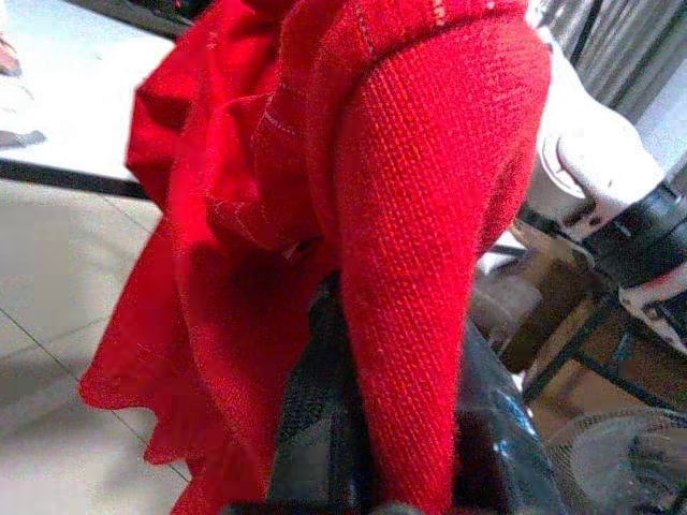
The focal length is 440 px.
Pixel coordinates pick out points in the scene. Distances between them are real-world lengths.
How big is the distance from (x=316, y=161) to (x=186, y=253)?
0.079 metres

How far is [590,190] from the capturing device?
0.820 feet

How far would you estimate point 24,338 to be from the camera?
92.4cm

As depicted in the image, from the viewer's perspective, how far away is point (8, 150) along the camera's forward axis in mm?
310

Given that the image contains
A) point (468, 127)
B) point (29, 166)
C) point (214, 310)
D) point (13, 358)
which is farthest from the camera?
point (13, 358)

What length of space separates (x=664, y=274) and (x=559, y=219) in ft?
0.207

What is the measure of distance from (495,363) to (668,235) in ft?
0.733

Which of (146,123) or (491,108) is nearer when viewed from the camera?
(491,108)

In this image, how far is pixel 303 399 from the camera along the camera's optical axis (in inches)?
2.49

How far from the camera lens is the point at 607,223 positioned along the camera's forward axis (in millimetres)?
244

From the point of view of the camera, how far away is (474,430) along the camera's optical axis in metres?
0.060

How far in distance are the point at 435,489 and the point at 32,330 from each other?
1139 mm

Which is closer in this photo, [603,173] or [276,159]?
[276,159]

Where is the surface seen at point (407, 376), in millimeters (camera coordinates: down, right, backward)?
(14, 7, -54)

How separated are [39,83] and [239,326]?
19.18 inches

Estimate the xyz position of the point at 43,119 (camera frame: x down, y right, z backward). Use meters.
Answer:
(-0.126, -0.274, -0.387)

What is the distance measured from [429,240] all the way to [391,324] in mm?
11

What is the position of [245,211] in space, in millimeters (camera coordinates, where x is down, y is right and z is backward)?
(-12, -26, -108)

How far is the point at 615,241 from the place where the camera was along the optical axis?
247 millimetres

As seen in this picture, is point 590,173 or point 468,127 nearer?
point 468,127

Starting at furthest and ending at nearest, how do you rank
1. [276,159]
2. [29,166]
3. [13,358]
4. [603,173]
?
[13,358]
[29,166]
[603,173]
[276,159]

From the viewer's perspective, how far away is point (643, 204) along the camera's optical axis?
23.2 cm

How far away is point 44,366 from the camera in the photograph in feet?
2.959
